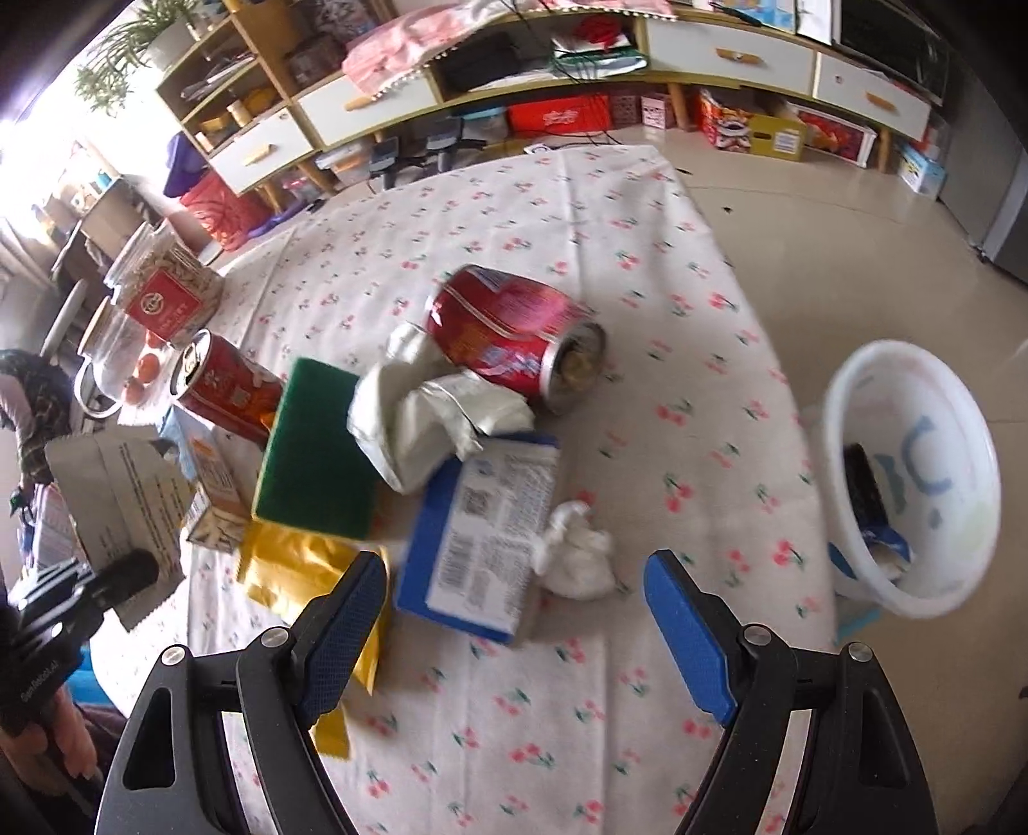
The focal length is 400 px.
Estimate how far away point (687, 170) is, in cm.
69.5
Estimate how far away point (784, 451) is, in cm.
16.8
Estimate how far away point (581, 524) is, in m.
0.158
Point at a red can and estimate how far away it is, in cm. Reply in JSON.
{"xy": [522, 334], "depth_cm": 17.7}
